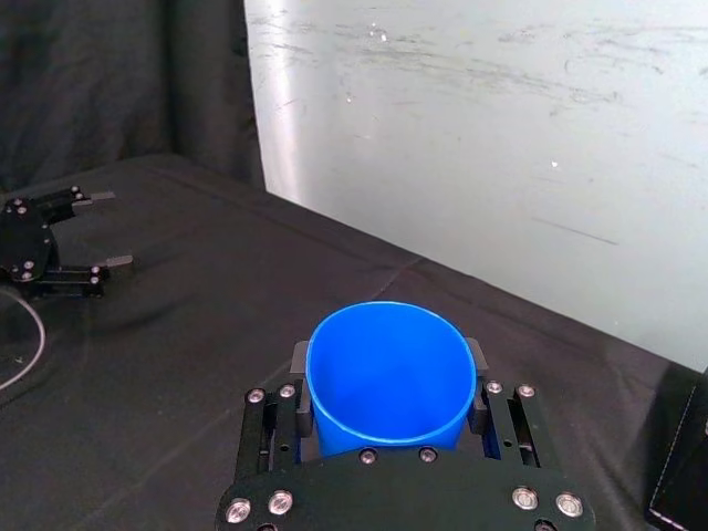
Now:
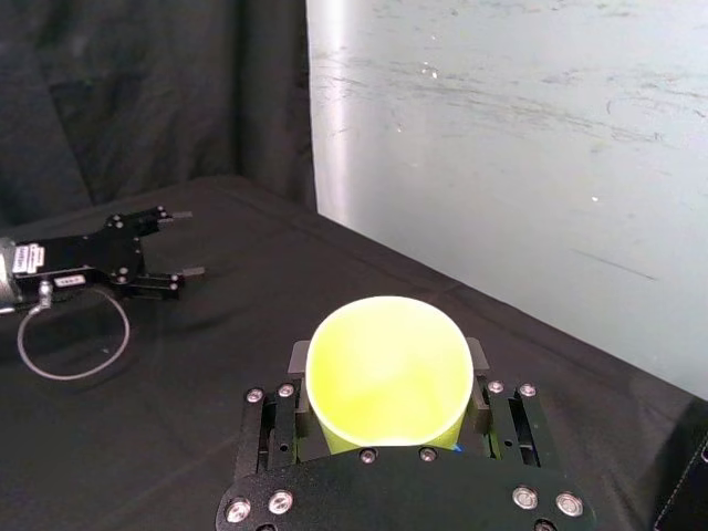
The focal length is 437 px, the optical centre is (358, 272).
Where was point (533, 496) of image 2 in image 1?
on the gripper
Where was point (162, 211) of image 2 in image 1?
[76, 193]
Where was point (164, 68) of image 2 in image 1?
[76, 30]
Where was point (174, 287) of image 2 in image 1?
[95, 280]
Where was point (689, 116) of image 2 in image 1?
[648, 73]
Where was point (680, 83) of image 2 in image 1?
[639, 38]
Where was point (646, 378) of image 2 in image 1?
[622, 347]
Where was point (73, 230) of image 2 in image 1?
out of view
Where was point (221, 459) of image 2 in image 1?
[164, 479]
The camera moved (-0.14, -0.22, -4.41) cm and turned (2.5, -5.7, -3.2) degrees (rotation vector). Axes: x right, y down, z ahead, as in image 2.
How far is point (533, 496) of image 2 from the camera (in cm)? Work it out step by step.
In image 1: it moves with the camera, so can't triangulate
Depth by eye ≈ 11.1 cm
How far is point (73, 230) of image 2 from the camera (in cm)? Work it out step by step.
In image 1: out of view, so can't triangulate
Depth by eye ≈ 68.0 cm
